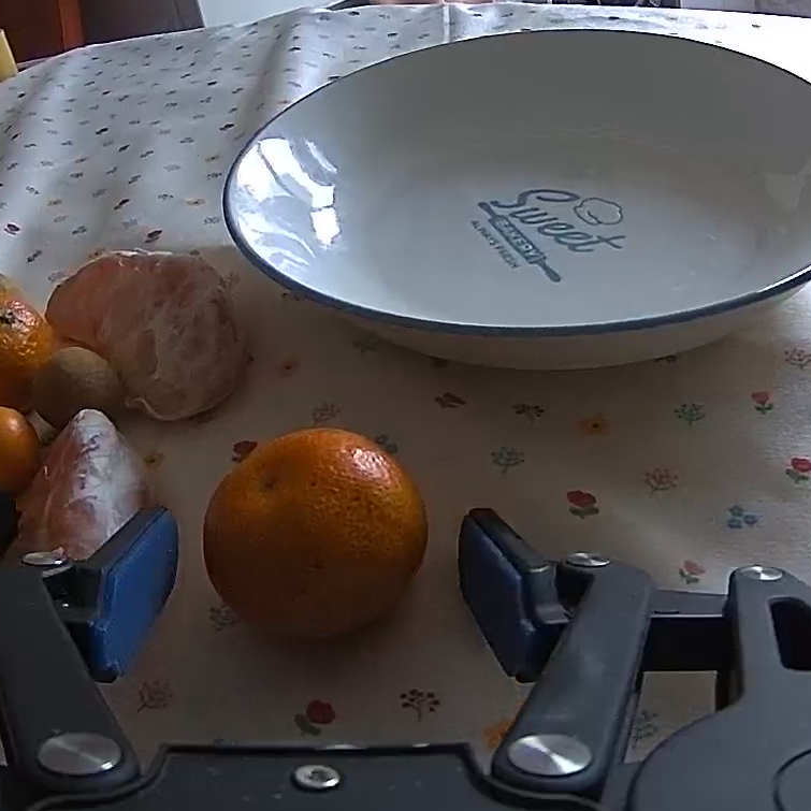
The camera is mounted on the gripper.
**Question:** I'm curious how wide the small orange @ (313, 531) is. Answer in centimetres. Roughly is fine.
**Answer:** around 4 cm

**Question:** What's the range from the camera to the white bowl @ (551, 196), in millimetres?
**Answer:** around 271 mm

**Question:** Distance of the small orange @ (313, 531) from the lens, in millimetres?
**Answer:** around 141 mm

